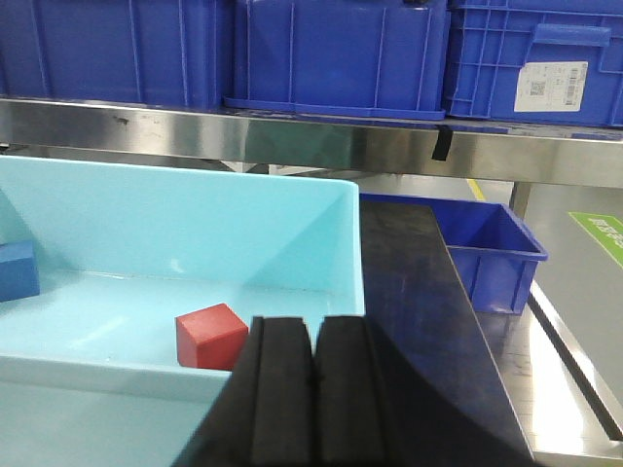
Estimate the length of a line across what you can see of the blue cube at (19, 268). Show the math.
Real size ~ 4.5 cm
Edge pixels: (19, 242), (19, 298)
Apparent size = 298 - 242 = 56 px
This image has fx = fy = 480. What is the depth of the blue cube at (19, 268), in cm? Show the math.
Depth = focal length * real size / apparent size = 480 * 4.5 / 56 = 38.6 cm
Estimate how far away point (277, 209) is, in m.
0.391
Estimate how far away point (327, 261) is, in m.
0.406
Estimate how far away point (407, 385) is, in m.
0.086
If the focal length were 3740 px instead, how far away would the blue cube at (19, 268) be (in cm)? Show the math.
Depth = focal length * real size / apparent size = 3740 * 4.5 / 56 = 300.5 cm
